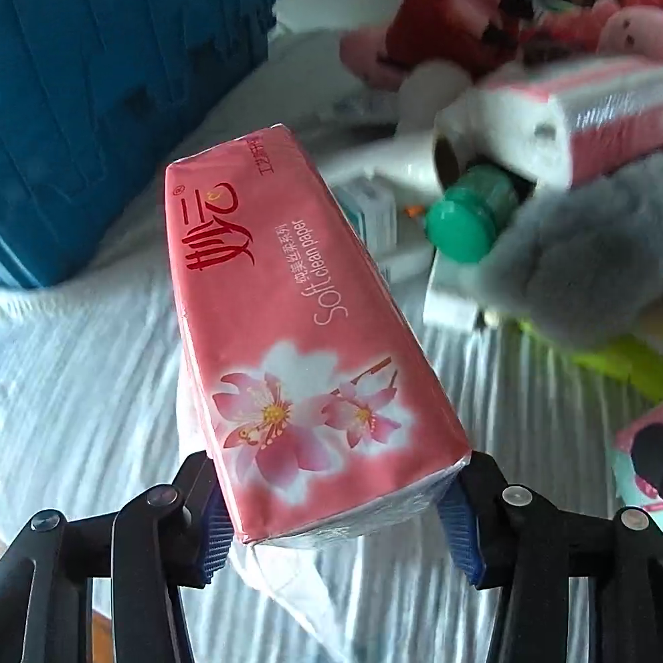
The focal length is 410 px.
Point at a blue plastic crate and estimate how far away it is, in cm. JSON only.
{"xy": [48, 73], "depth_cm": 17.6}
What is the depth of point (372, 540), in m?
0.167
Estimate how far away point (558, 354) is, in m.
0.216
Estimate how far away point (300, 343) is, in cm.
8.2
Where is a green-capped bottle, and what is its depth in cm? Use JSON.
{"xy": [463, 220], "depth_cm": 20.2}
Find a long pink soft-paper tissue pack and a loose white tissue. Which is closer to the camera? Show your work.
Long pink soft-paper tissue pack: at (296, 320), depth ~ 8.4 cm
Loose white tissue: at (309, 595), depth ~ 15.4 cm
Compare the depths: 8.4 < 15.4
Closer to the camera: long pink soft-paper tissue pack
